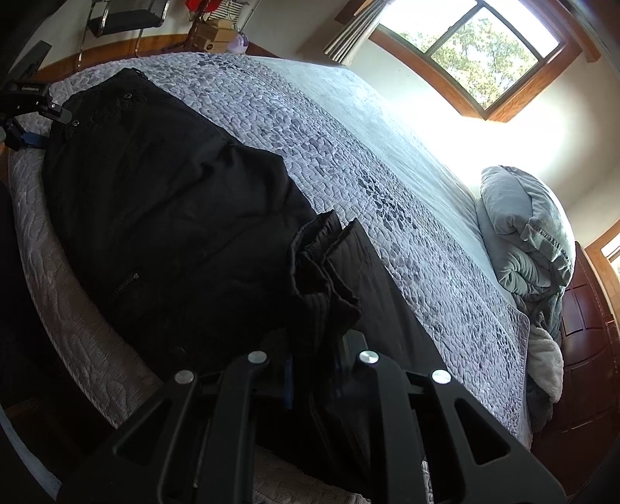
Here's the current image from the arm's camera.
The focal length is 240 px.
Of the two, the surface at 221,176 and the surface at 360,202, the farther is the surface at 360,202.
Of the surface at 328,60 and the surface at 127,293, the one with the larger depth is the surface at 328,60.
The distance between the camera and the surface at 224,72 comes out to 445 mm.
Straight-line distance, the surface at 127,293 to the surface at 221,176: 148 mm.
